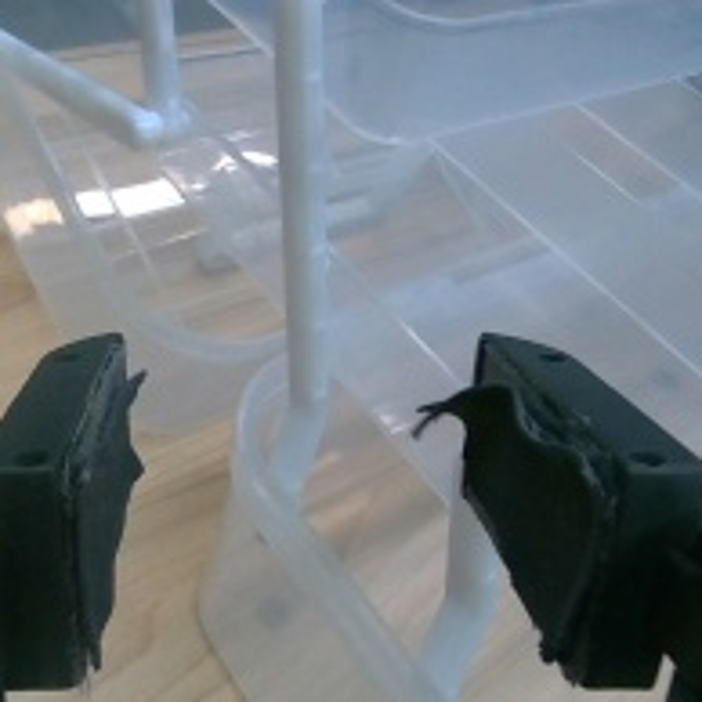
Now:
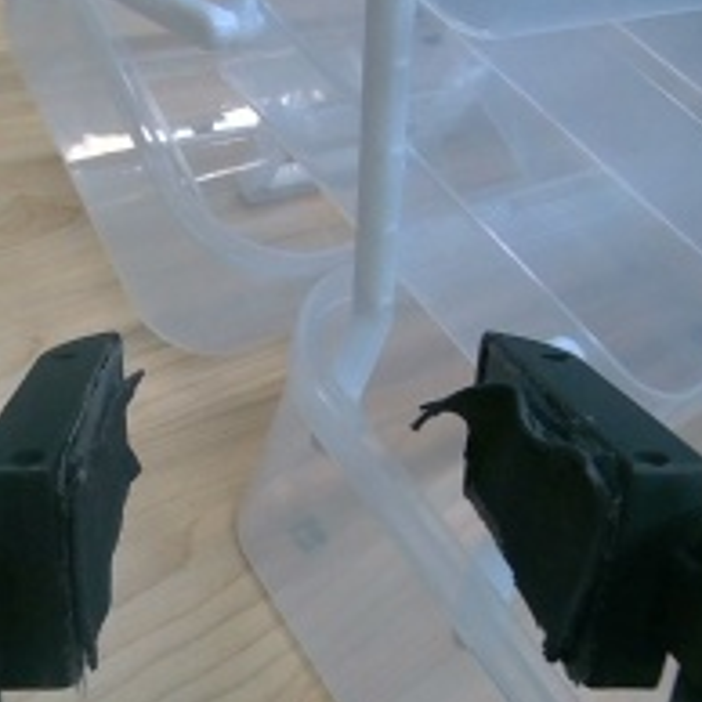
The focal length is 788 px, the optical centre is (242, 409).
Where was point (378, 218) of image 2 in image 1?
[305, 316]
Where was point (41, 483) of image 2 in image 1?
on the gripper
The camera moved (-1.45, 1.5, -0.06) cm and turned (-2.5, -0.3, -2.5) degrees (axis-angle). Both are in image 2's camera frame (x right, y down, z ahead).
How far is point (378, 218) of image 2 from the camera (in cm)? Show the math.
Match in image 1: (305, 316)
Lens distortion: small
Corrected for the turn = (305, 316) rotated by (2.5, 0.3, 2.5) degrees = (314, 284)
Parallax in y = 284 - 218 = 66 px
Pixels from centre = 284 - 409 = -125 px
Depth = (focal length * move down - pixels from centre * move ahead) / parallax = (788 * 1.5 - (-125) * (-0.06)) / 66 = (1182 - 7.5) / 66 = 1174.5 / 66 = 17.8 cm
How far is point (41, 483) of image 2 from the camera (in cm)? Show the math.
Match in image 1: it moves with the camera, so can't triangulate
Depth by eye ≈ 7.8 cm
